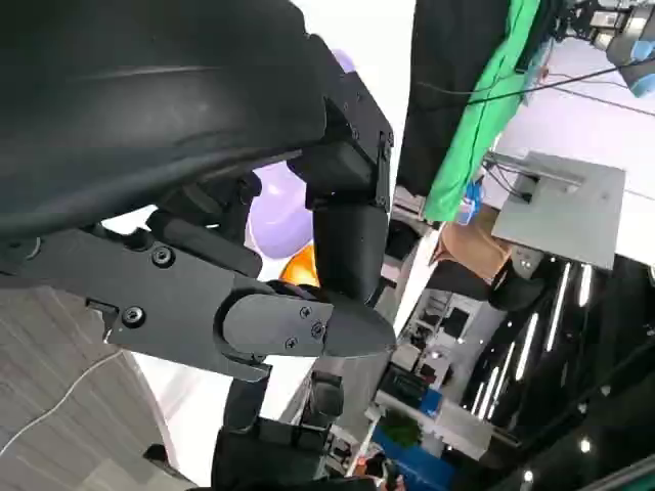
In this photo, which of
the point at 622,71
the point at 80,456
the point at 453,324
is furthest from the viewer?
the point at 453,324

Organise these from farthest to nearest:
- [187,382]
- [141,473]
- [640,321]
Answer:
1. [640,321]
2. [141,473]
3. [187,382]

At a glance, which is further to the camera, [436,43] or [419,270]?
[419,270]

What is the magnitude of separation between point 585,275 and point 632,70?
4214mm

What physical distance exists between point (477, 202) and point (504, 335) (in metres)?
4.744

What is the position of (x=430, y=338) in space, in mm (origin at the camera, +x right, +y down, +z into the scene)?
(1447, 1358, 5988)

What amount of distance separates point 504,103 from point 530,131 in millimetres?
1178

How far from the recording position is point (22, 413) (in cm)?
106.6

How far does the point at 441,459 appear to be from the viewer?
536.8 cm

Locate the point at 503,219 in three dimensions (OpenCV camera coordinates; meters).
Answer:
(0.570, -0.093, 1.348)

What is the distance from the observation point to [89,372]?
122.2cm

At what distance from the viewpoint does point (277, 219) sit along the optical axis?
412mm

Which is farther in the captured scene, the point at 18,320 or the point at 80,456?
the point at 80,456

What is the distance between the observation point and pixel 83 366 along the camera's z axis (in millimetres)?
1196

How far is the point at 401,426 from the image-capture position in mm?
5706

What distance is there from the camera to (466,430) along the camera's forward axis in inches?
209.27

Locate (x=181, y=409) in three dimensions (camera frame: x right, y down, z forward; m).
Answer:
(-0.144, 0.156, 0.381)

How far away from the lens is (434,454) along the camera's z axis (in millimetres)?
5474

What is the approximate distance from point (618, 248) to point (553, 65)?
1.048 meters

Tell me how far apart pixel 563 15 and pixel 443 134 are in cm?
56.3

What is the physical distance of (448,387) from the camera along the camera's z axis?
19.772 ft

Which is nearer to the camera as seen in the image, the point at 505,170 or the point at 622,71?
the point at 622,71

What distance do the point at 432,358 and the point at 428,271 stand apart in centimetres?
492.6
